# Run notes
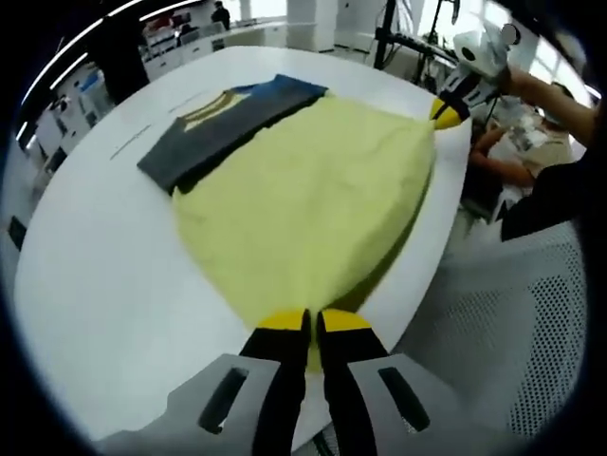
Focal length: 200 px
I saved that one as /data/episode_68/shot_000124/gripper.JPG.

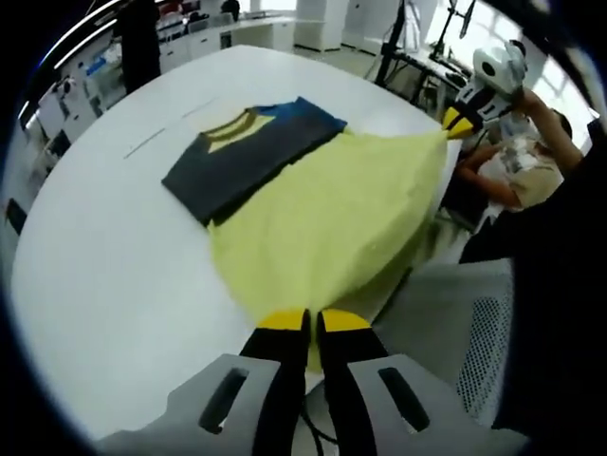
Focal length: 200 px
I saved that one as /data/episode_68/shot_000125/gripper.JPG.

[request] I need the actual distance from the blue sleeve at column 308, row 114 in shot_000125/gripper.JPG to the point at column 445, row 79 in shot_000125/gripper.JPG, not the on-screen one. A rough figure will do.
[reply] 510 mm
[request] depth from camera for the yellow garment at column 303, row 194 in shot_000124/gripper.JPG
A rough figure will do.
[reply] 210 mm
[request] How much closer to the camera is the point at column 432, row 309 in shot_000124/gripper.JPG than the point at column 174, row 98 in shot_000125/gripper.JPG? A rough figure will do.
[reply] 266 mm
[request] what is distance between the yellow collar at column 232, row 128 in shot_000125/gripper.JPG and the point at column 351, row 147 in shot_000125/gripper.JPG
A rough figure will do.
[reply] 234 mm
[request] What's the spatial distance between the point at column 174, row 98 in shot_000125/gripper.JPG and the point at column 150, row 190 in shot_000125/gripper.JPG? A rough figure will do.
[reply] 388 mm
